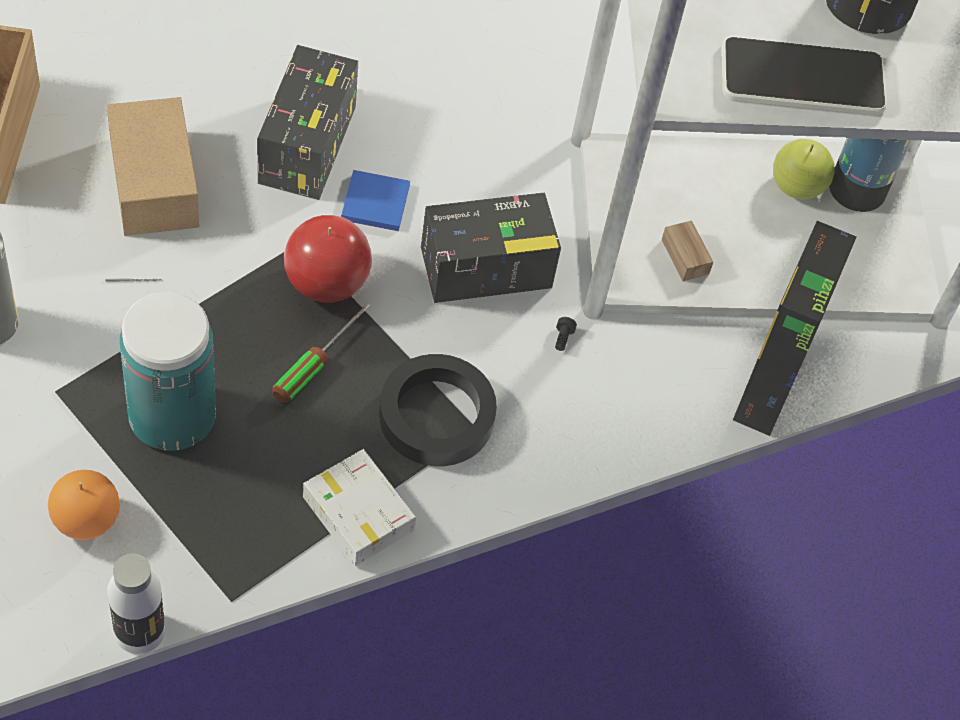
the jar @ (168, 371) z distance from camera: 1.60 meters
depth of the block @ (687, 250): 1.85 meters
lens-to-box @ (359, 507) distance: 1.67 meters
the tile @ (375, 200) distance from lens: 1.88 meters
